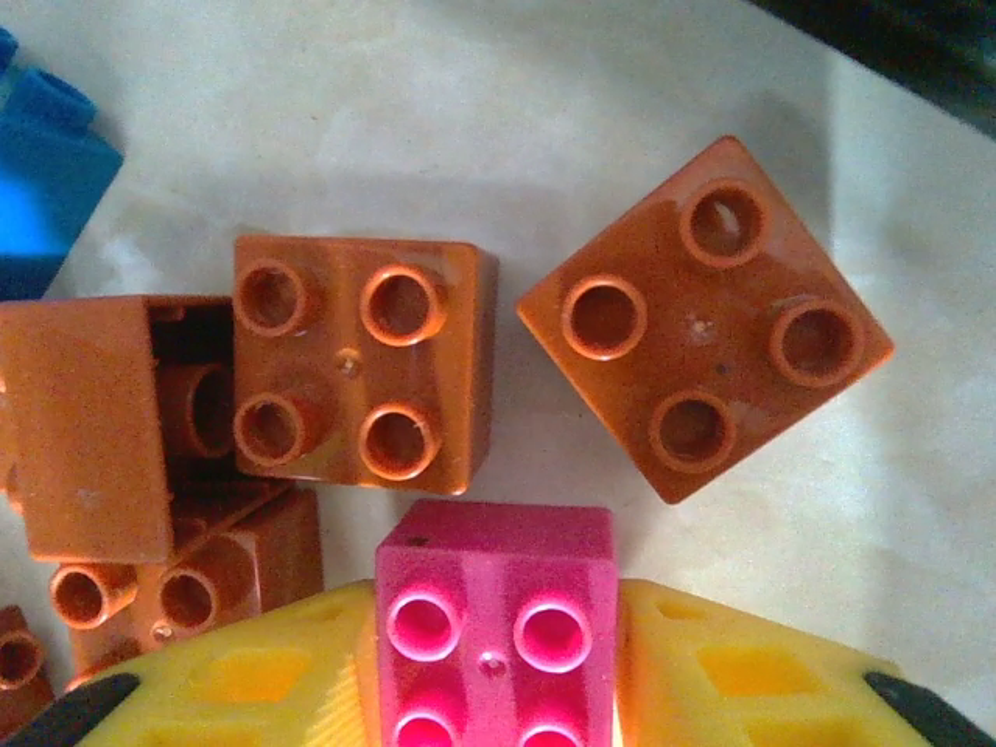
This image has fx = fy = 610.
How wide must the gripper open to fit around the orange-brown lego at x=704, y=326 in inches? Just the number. 1.2
